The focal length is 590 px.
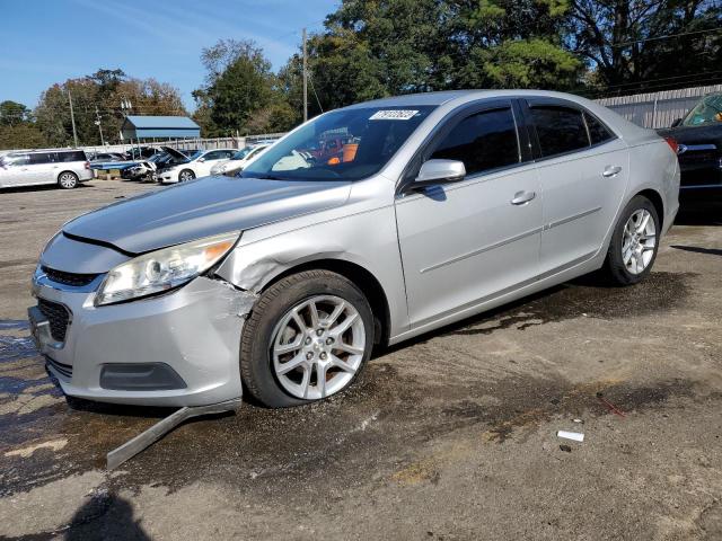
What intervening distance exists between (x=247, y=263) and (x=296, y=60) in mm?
74979

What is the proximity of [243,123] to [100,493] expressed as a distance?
74.4 meters

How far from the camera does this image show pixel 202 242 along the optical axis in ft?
8.76

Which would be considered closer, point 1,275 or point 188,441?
point 188,441

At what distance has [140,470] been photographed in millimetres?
2543

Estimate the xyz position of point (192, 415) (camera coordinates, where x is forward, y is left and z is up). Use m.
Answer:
(2.74, 0.79, -0.68)

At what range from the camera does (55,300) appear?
2.76 m

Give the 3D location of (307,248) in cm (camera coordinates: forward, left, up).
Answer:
(286, 26, 11)

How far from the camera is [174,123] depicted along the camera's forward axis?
48250 mm

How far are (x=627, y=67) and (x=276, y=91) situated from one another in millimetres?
51264

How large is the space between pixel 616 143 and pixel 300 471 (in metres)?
3.49

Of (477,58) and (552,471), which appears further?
(477,58)

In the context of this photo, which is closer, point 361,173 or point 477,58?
point 361,173

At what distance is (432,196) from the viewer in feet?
10.9

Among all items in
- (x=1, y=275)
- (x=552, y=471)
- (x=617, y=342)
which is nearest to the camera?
(x=552, y=471)

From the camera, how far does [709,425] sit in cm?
274

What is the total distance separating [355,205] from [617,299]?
2644mm

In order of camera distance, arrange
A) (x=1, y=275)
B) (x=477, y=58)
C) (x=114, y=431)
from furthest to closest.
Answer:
1. (x=477, y=58)
2. (x=1, y=275)
3. (x=114, y=431)

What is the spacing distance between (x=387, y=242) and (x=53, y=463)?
1.90 meters

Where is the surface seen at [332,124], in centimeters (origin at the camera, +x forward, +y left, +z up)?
(410, 20, 102)

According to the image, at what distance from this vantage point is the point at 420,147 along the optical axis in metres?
3.39

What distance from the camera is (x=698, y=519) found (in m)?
2.12

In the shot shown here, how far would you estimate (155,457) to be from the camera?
104 inches
